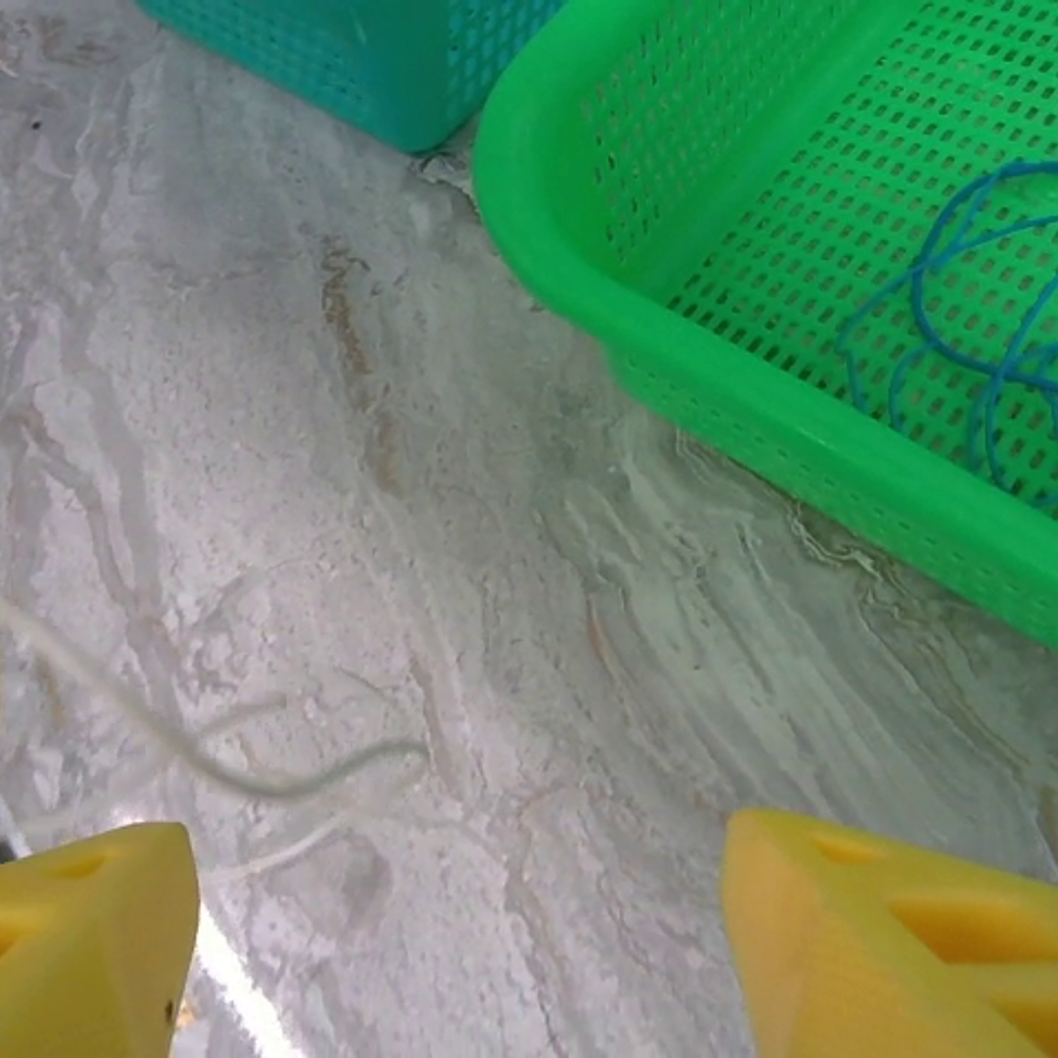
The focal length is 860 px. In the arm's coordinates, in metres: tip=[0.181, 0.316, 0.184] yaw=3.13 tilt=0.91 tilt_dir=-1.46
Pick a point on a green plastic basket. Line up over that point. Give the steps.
Green plastic basket: pixel (706, 175)
Going straight down, the gripper lands at: (551, 911)
Error right in the picture ≈ 0.074 m
Error up in the picture ≈ 0.244 m
Picture right, in the arm's axes = (cos(yaw), sin(yaw)) = (cos(3.13), sin(3.13)) = (-1.000, 0.012)
Picture up, in the arm's axes = (-sin(yaw), cos(yaw)) = (-0.012, -1.000)
Move = error right * picture right + error up * picture up = 0.074 * (-1.000, 0.012) + 0.244 * (-0.012, -1.000) = (-0.077, -0.243) m
Target = tip + move = (0.181, 0.316) + (-0.077, -0.243) = (0.104, 0.073) m
Length of the move = sqrt((-0.077)^2 + (-0.243)^2) = 0.255 m
Lined up before moving (within 0.02 m)? 0.255 >= 0.02, so no
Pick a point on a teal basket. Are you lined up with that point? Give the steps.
Teal basket: pixel (404, 67)
Going straight down, the gripper lands at: (551, 911)
Error right in the picture ≈ -0.030 m
Error up in the picture ≈ 0.273 m
Picture right, in the arm's axes = (cos(yaw), sin(yaw)) = (cos(3.13), sin(3.13)) = (-1.000, 0.012)
Picture up, in the arm's axes = (-sin(yaw), cos(yaw)) = (-0.012, -1.000)
Move = error right * picture right + error up * picture up = -0.030 * (-1.000, 0.012) + 0.273 * (-0.012, -1.000) = (0.027, -0.273) m
Target = tip + move = (0.181, 0.316) + (0.027, -0.273) = (0.208, 0.043) m
Length of the move = sqrt(0.027^2 + (-0.273)^2) = 0.274 m
Lined up (within 0.02 m)? 0.274 >= 0.02, so no
